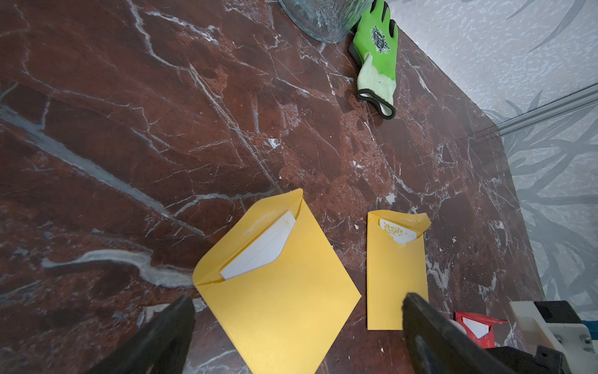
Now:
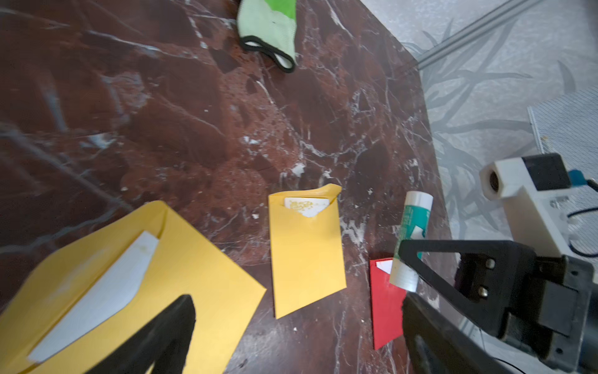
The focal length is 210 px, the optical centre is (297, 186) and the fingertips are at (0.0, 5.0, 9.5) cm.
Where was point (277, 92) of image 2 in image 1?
[377, 132]
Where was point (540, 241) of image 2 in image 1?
out of view
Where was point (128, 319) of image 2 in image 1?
[273, 272]
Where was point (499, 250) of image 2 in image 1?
out of view
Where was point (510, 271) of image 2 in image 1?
out of view
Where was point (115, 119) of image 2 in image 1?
[281, 131]
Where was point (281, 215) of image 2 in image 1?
[376, 233]
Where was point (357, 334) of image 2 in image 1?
out of view
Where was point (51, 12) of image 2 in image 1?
[262, 66]
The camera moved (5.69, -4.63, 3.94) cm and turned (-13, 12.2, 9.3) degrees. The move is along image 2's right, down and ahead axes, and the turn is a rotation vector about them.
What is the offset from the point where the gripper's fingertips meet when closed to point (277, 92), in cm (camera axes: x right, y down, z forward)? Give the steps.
In image 1: (377, 132)
Lens distortion: small
Corrected for the turn = (377, 132) rotated by (13, -12.2, -9.3) degrees = (320, 72)
Parallax in x = 320 − 277 = 43 px
Pixels from centre = 320 − 297 = 23 px
Depth = (focal length × move right − pixels from centre × move ahead) / parallax = (210 × 5.69 − 23 × 3.94) / 43 = (1194.9 − 90.62) / 43 = 1104.28 / 43 = 25.7 cm
Right of the camera ≈ -2.5 cm
Down from the camera ≈ -10.7 cm
From the fingertips = (right, down, depth) − fingertips = (-2.5, -10.7, 25.7) − (0.0, 5.0, 9.5) = (-2.5, -15.7, 16.2) cm
Between the fingers? no
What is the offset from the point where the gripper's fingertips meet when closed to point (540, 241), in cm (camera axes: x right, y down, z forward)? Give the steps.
In image 1: out of view, so can't triangulate
Depth ≈ 16.2 cm
Right of the camera ≈ 18.8 cm
Down from the camera ≈ 4.0 cm
From the fingertips = (right, down, depth) − fingertips = (18.8, 4.0, 16.2) − (0.0, 5.0, 9.5) = (18.8, -1.0, 6.7) cm
Between the fingers? no
